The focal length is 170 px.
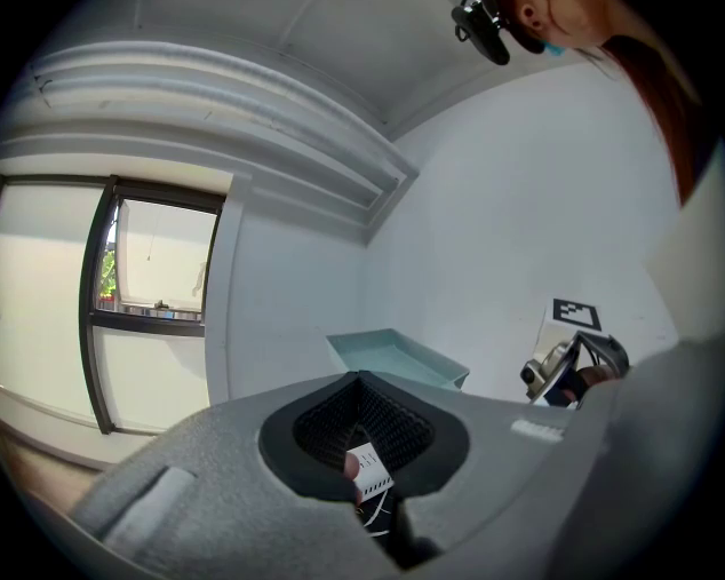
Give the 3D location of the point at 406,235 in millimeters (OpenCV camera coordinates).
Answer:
(285, -356, 1070)

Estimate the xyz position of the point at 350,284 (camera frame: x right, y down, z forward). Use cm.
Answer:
(-8.8, -4.2, 125.7)

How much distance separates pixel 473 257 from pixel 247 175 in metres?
1.29

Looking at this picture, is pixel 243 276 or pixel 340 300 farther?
pixel 340 300

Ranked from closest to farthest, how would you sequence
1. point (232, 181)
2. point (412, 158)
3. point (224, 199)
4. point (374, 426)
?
point (374, 426), point (232, 181), point (224, 199), point (412, 158)

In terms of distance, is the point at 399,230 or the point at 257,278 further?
the point at 399,230

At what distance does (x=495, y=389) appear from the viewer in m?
0.59

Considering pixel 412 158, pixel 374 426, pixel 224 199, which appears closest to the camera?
pixel 374 426

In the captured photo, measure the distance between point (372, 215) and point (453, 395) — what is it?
145.0cm

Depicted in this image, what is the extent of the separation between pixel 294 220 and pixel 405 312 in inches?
35.34

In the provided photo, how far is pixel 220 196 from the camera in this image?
0.88 meters

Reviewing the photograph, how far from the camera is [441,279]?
33.92 inches

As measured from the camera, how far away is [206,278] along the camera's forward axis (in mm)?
871

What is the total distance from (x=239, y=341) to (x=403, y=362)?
2.912ft

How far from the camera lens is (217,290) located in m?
0.71

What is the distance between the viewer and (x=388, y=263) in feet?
3.84

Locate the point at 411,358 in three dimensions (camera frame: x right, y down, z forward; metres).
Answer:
(0.093, 0.132, 0.312)

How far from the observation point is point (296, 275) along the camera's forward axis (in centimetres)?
100.9

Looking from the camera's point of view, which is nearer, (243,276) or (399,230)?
(243,276)

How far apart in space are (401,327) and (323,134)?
121.5 cm

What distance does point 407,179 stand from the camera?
1092 mm

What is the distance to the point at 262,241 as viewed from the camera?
0.88 meters

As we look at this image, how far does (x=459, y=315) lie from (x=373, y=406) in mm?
840
